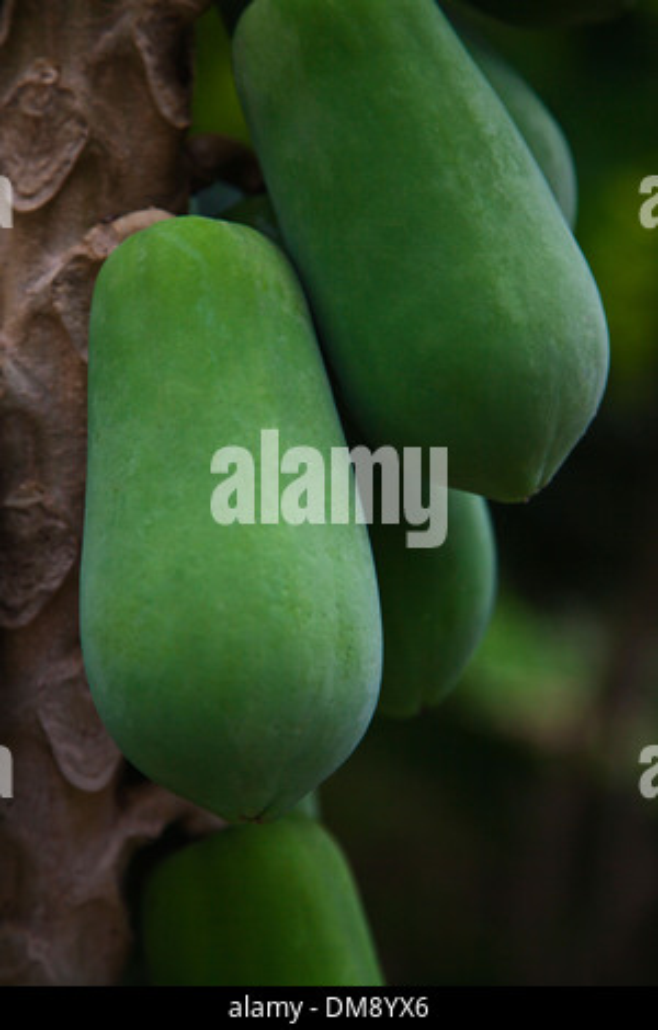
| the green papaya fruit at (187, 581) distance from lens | 33.4 in |
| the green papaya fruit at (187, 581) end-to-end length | 9.6 in |
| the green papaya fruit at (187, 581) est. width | 4.4 in |
